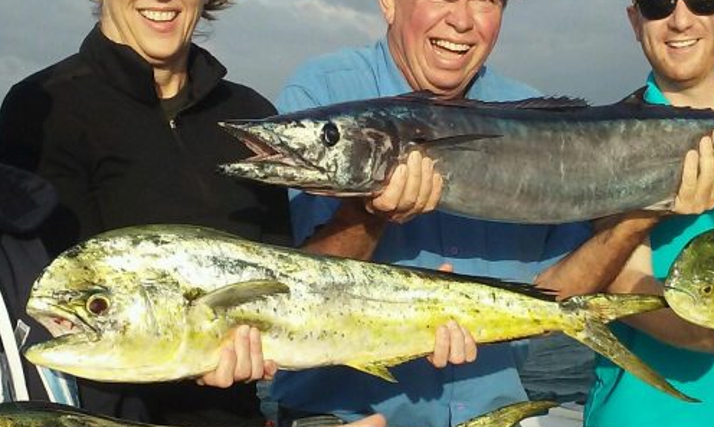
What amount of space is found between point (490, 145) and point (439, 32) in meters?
0.44

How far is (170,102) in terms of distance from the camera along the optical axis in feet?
11.5

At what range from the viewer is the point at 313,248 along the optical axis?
3423 millimetres

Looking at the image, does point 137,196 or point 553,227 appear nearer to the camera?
point 137,196

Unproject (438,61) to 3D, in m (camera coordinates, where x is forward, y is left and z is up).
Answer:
(3.76, -0.27, 0.50)

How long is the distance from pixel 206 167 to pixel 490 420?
126 cm

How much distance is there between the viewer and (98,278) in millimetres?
2495

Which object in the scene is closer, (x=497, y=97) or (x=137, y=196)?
(x=137, y=196)

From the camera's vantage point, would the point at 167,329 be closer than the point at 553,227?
Yes

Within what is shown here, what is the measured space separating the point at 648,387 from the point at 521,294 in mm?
985

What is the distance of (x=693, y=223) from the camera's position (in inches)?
154

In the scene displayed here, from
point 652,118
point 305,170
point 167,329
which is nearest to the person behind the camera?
point 167,329

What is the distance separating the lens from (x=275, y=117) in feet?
10.7

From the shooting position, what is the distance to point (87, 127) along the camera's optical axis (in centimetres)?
334

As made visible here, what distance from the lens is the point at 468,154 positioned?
3495 mm

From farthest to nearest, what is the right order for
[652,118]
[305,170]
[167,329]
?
[652,118]
[305,170]
[167,329]

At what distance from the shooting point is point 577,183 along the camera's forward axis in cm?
366

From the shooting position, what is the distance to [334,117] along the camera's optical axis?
324cm

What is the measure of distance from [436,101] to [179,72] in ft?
2.61

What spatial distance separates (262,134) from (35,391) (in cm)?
97

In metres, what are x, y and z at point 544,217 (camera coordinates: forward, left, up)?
(3.62, -0.60, -0.01)

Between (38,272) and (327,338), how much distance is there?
0.74 meters

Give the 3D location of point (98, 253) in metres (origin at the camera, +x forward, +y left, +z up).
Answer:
(2.52, 0.56, -0.09)
